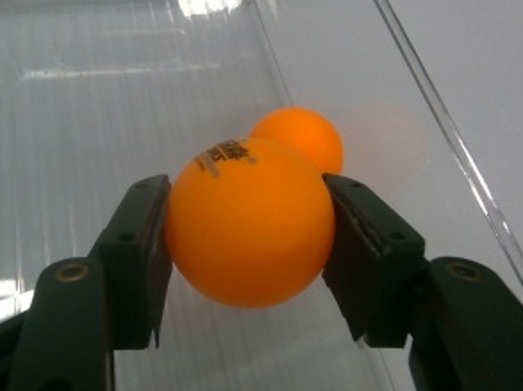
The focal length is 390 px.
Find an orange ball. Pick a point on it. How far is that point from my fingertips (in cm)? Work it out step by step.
Where the fingertips would meet: pixel (240, 207), depth ≈ 11.4 cm
Orange ball: pixel (291, 125), depth ≈ 14.4 cm
Forward = object depth - fingertip depth = 14.4 - 11.4 = 3.0 cm
Right of the fingertips ≈ 2.2 cm
Down from the fingertips ≈ -2.8 cm
Total distance = sqrt(forward^2 + right^2 + down^2) = sqrt(3.0^2 + 2.2^2 + (-2.8)^2) = 4.7 cm
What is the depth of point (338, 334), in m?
0.160
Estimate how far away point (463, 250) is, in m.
0.186
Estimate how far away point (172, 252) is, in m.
0.086
